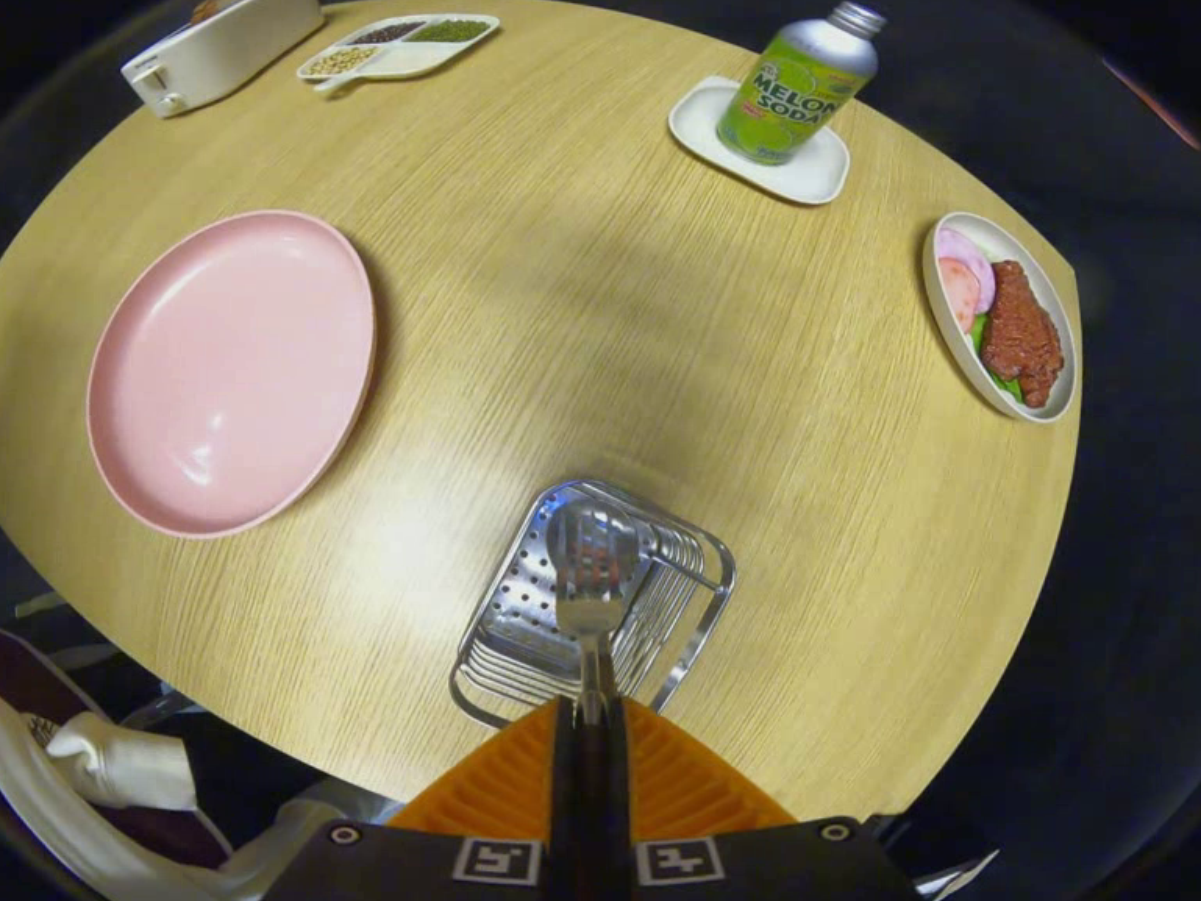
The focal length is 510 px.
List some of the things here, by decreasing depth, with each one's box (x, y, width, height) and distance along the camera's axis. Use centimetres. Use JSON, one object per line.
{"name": "white divided tray", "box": [668, 77, 182, 128], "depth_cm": 27.3}
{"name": "metal wire basket", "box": [448, 479, 288, 250], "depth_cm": 24.6}
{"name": "pink oval plate", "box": [86, 211, 289, 326], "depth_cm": 22.8}

